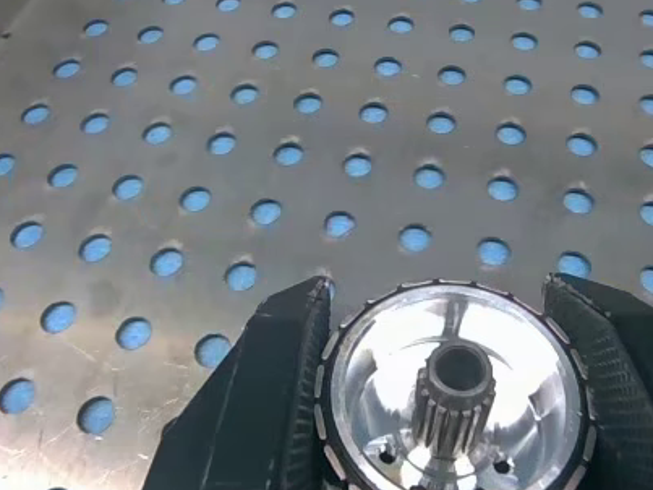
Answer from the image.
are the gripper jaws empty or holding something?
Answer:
The jaws are holding a round, shiny metal part.
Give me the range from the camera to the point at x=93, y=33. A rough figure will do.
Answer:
around 18 centimeters
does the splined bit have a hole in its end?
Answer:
Yes, it does.
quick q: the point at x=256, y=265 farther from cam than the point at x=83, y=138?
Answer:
no
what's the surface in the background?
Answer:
It's a scuffed metal sheet with rows of round holes, with blue showing through them.
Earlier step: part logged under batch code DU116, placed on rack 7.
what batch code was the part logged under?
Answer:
The part was logged under batch code DU116.
